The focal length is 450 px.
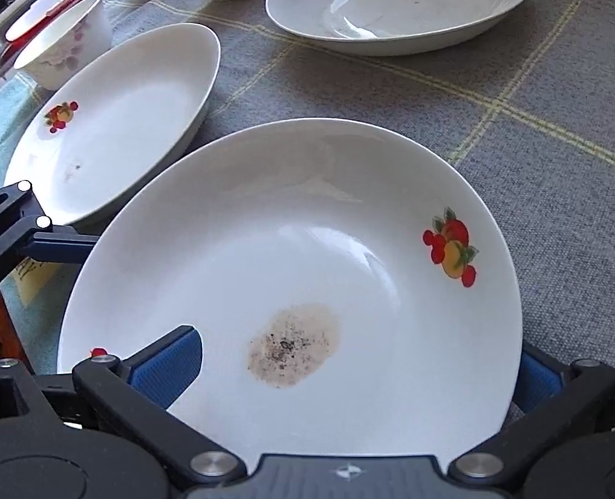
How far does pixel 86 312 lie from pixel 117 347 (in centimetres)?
2.1

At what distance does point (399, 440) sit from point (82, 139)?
303 millimetres

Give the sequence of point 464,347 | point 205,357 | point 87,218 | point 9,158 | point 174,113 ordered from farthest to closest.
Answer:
point 9,158
point 174,113
point 87,218
point 205,357
point 464,347

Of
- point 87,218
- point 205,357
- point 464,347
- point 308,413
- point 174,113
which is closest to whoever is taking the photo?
point 464,347

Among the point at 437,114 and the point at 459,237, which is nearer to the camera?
the point at 459,237

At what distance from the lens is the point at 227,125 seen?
0.888 feet

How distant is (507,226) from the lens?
0.181 m

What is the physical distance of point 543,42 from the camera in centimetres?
23.0

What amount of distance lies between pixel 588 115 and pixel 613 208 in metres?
0.060

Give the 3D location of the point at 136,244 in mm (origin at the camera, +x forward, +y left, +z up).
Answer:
(207, 83, 2)

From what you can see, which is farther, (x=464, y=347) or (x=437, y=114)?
(x=437, y=114)

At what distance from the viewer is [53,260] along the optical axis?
8.16 inches

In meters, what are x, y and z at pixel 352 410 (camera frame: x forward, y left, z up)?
(0.159, -0.016, -0.060)

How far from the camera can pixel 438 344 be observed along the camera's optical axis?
0.154 m

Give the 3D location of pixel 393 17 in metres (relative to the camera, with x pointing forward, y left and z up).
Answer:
(0.279, -0.058, 0.161)

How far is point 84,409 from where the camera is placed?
0.084 metres

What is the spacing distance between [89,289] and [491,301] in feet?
0.557

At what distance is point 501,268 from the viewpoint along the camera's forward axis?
0.446ft

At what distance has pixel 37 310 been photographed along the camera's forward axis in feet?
0.811

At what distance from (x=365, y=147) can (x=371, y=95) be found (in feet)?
0.268

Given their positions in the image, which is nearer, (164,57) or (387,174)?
(387,174)

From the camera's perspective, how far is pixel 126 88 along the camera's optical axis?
1.050 feet

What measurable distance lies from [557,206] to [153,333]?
192 millimetres
